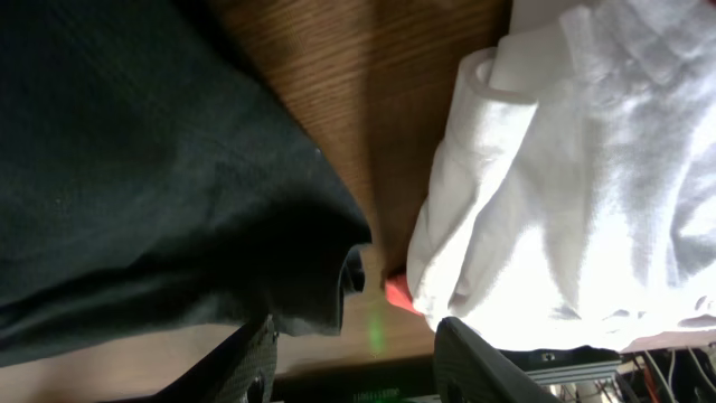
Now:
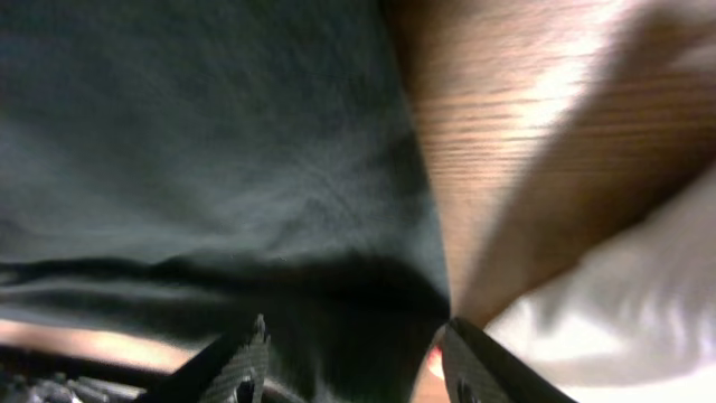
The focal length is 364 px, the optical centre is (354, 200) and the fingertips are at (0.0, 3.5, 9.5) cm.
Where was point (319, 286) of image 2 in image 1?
[257, 237]
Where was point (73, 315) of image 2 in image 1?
[72, 335]
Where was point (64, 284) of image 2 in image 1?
[57, 309]
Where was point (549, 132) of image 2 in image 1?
[362, 71]
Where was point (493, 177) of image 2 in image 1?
[347, 115]
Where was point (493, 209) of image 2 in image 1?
[361, 141]
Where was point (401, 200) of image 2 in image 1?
[287, 148]
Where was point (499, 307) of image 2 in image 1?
[412, 226]
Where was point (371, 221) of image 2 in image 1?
[274, 171]
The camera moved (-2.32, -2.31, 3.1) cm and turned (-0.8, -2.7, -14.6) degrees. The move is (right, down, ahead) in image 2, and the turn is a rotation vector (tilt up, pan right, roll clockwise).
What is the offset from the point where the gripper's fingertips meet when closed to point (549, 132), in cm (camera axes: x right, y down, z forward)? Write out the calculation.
In image 1: (362, 71)
Lens distortion: small
With the camera's turn undone = (362, 71) rotated by (0.8, 2.7, 14.6) degrees = (412, 73)
Parallax in x = 412 - 549 = -137 px
Pixels from centre = 412 - 354 = 58 px
Depth = (focal length × move right - pixels from centre × move ahead) / parallax = (364 × (-2.32) - 58 × 3.1) / (-137) = (-844.48 - 179.8) / (-137) = -1024.28 / (-137) = 7.5 cm
Right of the camera = (x - centre x) × depth / focal length = (549 - 354) × 7.5 / 364 = 4.0 cm
Down from the camera = (y - centre y) × depth / focal length = (132 - 200) × 7.5 / 364 = -1.4 cm
Offset = (right, down, depth) - fingertips = (4.0, -1.4, 7.5) - (0.0, 3.5, 9.5) = (4.0, -4.9, -2.0) cm
Between the fingers? no
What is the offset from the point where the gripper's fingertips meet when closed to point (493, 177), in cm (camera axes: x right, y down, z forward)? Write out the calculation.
In image 1: (347, 115)
Lens distortion: small
With the camera's turn undone = (347, 115) rotated by (0.8, 2.7, 14.6) degrees = (386, 113)
Parallax in x = 386 - 493 = -107 px
Pixels from centre = 386 - 354 = 32 px
Depth = (focal length × move right - pixels from centre × move ahead) / parallax = (364 × (-2.32) - 32 × 3.1) / (-107) = (-844.48 - 99.2) / (-107) = -943.68 / (-107) = 8.8 cm
Right of the camera = (x - centre x) × depth / focal length = (493 - 354) × 8.8 / 364 = 3.4 cm
Down from the camera = (y - centre y) × depth / focal length = (177 - 200) × 8.8 / 364 = -0.6 cm
Offset = (right, down, depth) - fingertips = (3.4, -0.6, 8.8) - (0.0, 3.5, 9.5) = (3.4, -4.1, -0.7) cm
Between the fingers? no
